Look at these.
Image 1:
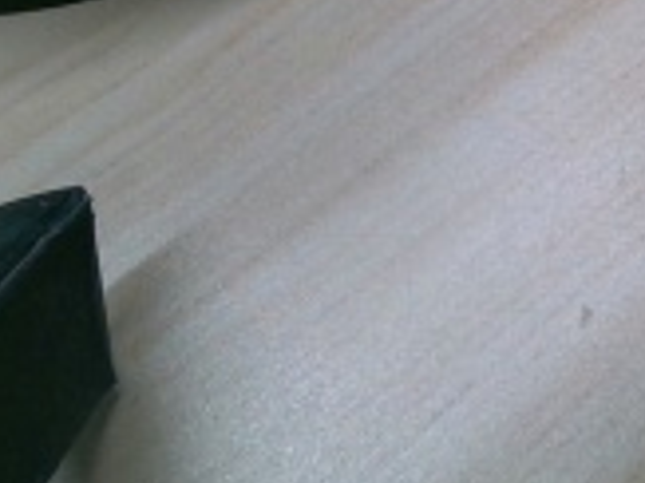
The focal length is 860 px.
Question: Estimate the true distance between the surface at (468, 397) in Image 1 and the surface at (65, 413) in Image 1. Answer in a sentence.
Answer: The actual distance between the surface at (468, 397) in Image 1 and the surface at (65, 413) in Image 1 is close to 42 mm.

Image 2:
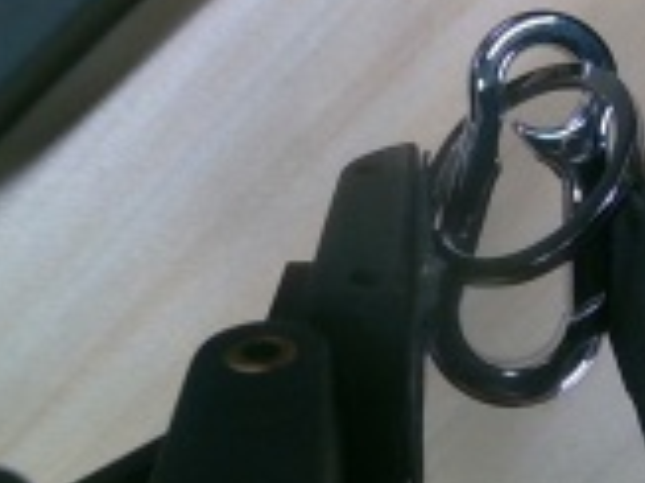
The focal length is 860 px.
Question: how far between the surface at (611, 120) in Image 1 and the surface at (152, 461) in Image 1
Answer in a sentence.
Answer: distance from the surface at (611, 120) in Image 1 to the surface at (152, 461) in Image 1 is roughly 68 mm

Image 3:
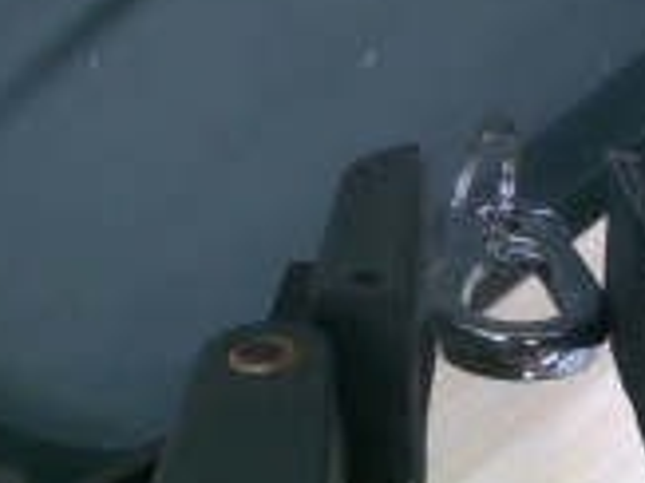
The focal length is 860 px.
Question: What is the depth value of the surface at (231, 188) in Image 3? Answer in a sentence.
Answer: The distance from the camera to the surface at (231, 188) in Image 3 is 213 mm.

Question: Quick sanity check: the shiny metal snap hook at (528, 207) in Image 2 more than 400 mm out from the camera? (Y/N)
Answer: N

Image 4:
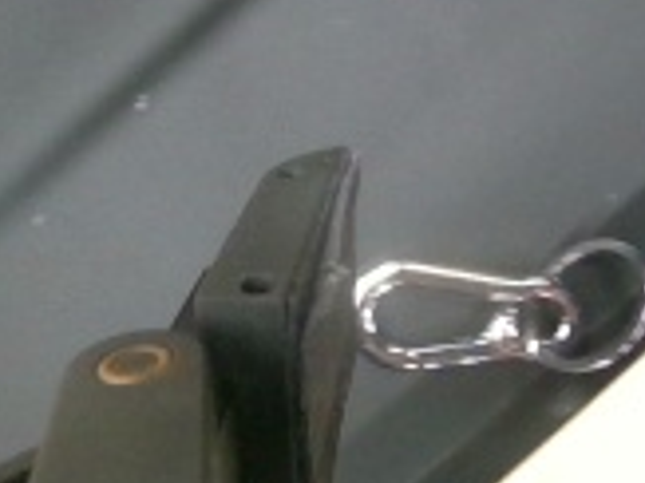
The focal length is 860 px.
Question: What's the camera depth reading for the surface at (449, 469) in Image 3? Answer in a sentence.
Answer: The z-distance from the camera to the surface at (449, 469) in Image 3 is 221 mm.

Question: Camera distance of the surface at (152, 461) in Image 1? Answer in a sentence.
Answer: Judging by eye, the surface at (152, 461) in Image 1 is 99 mm from the camera.

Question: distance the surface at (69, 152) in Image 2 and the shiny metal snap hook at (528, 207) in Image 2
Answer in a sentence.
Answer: The actual distance between the surface at (69, 152) in Image 2 and the shiny metal snap hook at (528, 207) in Image 2 is close to 84 mm.

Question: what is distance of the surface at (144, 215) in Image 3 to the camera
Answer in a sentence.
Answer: The surface at (144, 215) in Image 3 has a depth from the camera of 216 mm.

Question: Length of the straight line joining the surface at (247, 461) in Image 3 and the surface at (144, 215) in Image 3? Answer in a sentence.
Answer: The 3D distance between the surface at (247, 461) in Image 3 and the surface at (144, 215) in Image 3 comes to 159 mm.

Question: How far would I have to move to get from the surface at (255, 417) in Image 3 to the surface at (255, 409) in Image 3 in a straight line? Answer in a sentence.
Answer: The direct distance between the surface at (255, 417) in Image 3 and the surface at (255, 409) in Image 3 works out to 1 mm.

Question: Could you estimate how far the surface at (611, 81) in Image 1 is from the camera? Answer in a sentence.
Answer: From where the picture was taken, the surface at (611, 81) in Image 1 is about 109 mm away.

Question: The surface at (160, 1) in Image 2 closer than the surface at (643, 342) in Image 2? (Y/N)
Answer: N

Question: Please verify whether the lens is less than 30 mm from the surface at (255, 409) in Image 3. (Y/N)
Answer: N

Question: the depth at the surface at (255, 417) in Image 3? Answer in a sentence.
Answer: The distance between the lens and the surface at (255, 417) in Image 3 is 67 mm.

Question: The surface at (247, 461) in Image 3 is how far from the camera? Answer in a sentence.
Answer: The distance from the camera to the surface at (247, 461) in Image 3 is 63 mm.

